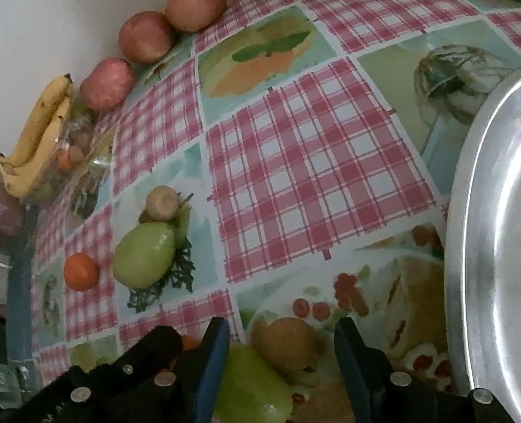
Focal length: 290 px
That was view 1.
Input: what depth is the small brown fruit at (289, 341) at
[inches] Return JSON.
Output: {"value_in": 5}
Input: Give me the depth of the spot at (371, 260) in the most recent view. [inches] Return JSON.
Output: {"value_in": 5}
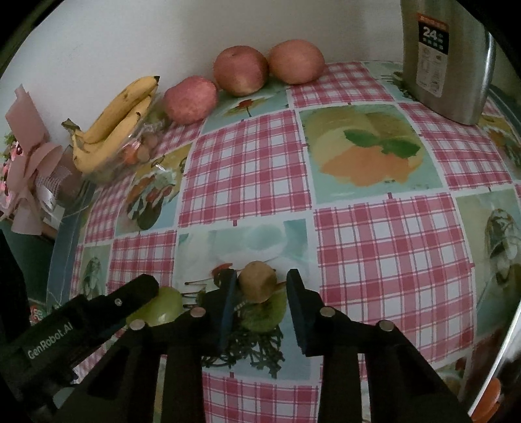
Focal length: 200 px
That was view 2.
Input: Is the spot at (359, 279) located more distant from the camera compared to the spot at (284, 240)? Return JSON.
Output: {"value": false}
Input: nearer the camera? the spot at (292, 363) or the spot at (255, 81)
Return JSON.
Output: {"value": "spot at (292, 363)"}
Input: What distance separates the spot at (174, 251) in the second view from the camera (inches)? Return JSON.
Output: {"value_in": 7}
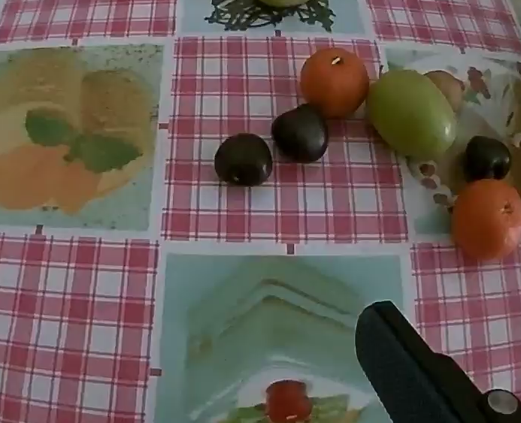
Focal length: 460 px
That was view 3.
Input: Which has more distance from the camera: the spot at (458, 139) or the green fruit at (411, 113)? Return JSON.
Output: {"value": "spot at (458, 139)"}
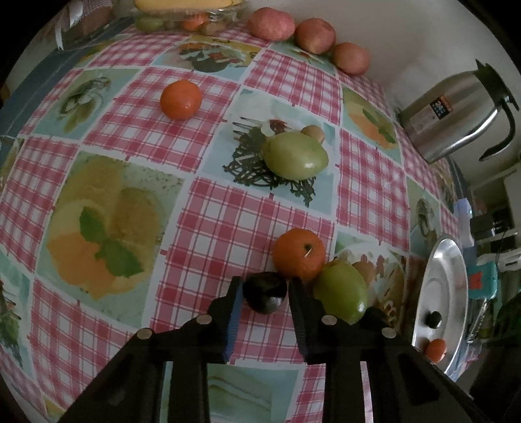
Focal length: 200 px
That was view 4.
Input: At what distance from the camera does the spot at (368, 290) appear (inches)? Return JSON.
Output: {"value_in": 6}
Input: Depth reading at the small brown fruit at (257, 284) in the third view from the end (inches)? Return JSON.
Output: {"value_in": 4}
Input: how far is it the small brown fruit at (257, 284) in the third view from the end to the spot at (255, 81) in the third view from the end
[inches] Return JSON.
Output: {"value_in": 10}
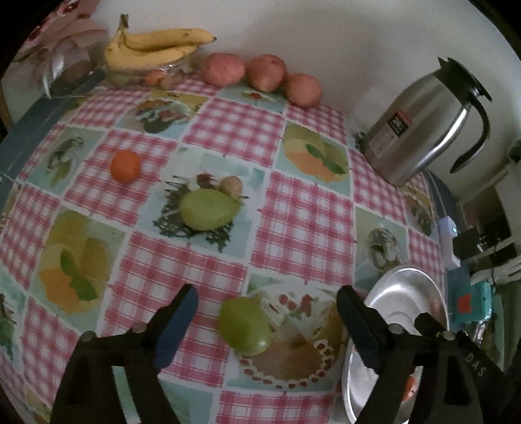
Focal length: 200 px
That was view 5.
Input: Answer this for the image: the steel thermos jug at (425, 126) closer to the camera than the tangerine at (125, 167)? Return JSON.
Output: {"value": false}
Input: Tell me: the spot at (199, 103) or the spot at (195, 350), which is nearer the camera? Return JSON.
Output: {"value": "spot at (195, 350)"}
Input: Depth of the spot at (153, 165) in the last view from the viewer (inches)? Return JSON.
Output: {"value_in": 8}
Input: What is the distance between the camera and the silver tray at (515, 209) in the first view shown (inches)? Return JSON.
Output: {"value_in": 4}
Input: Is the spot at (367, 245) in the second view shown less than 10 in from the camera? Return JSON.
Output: {"value": true}
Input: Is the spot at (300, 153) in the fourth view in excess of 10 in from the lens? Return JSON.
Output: {"value": false}
